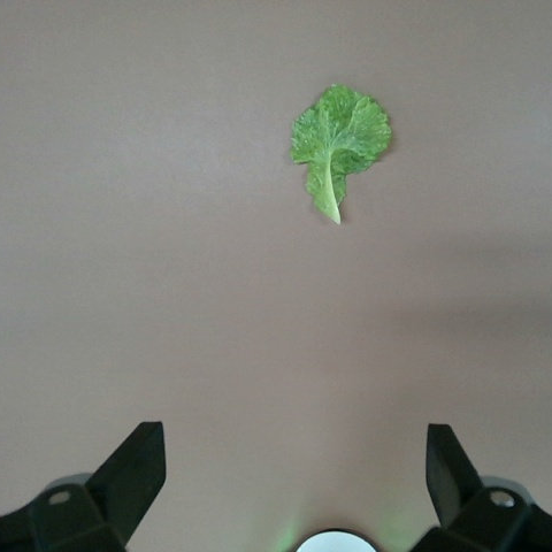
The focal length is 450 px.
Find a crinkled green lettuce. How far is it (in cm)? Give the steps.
Position in the image: (340, 135)
Edges: (307, 188), (365, 95)
Size in the image = √((365 - 307)² + (188 - 95)²) = 110 px
True size ≈ 13.7 cm
Distance = focal length · true size / size in the image = 450 · 13.7 / 110 = 56.0 cm
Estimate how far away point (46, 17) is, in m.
0.582
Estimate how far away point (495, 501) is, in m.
0.103
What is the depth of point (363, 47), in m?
0.563
